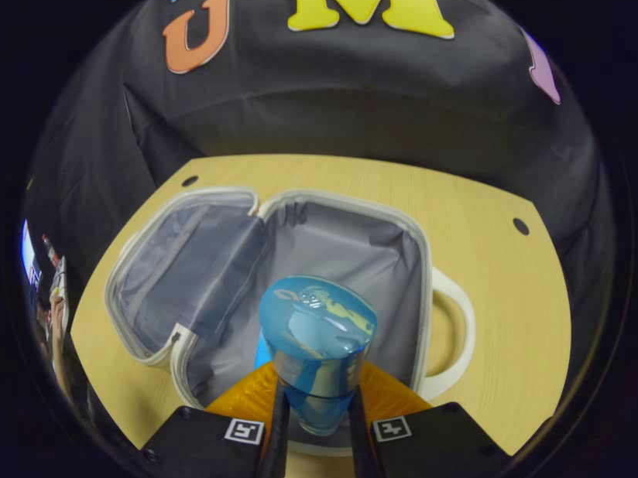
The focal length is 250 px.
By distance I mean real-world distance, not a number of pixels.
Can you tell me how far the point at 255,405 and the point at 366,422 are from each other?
4.8 cm

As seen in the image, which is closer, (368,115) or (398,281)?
(398,281)

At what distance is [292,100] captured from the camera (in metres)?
0.469

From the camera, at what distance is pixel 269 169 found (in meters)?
0.528

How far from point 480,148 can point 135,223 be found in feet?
2.636

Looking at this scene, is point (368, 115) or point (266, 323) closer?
point (266, 323)

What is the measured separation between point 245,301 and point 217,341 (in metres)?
0.063

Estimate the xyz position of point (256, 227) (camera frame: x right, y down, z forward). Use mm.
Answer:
(-73, -16, 281)

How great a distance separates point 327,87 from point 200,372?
59.0 cm

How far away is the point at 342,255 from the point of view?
0.320m

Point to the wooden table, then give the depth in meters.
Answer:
(502, 304), 0.270 meters

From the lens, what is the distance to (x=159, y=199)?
0.481 metres

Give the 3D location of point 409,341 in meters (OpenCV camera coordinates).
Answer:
(0.088, 0.113, 0.207)

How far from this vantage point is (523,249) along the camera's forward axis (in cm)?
33.8

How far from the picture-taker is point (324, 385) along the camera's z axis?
0.249ft

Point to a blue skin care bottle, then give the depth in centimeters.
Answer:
(316, 343), 6.8 centimeters

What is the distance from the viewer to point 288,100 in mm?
468

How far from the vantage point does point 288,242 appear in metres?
0.330
